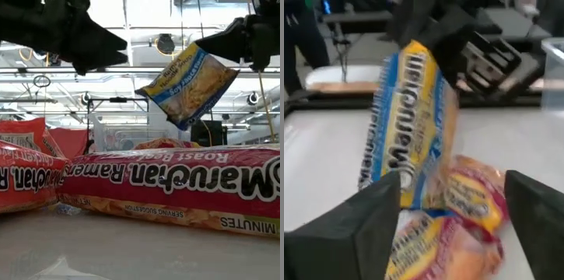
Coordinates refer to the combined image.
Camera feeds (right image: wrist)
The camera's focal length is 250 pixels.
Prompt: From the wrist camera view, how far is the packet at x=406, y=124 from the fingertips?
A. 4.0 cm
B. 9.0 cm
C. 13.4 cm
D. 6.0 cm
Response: D

